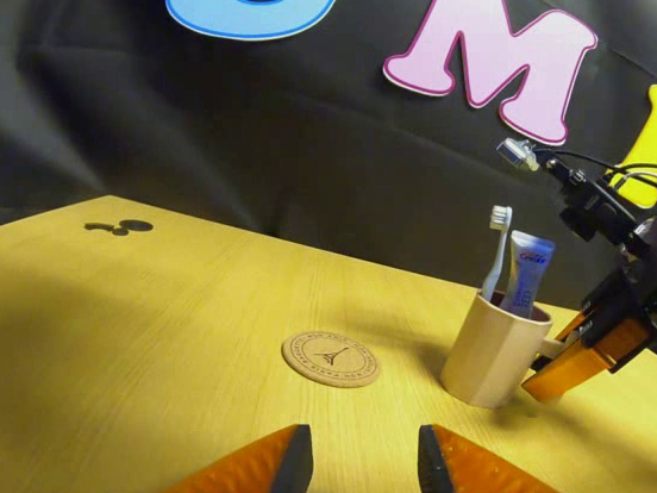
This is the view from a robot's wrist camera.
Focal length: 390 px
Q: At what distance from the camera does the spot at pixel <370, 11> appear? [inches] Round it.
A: ~19 in.
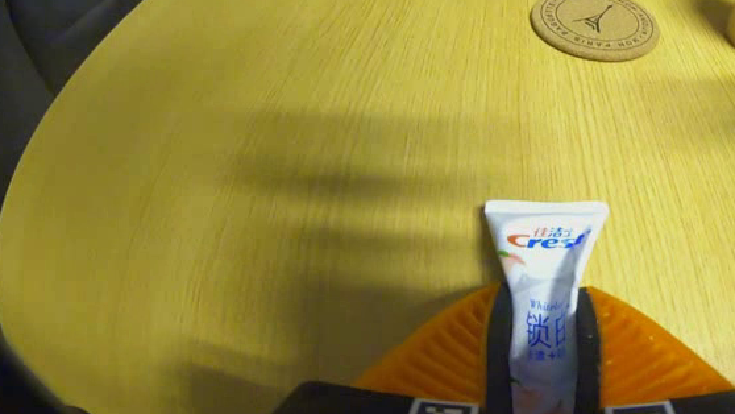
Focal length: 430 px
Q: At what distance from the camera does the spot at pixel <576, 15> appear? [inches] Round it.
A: ~9 in.
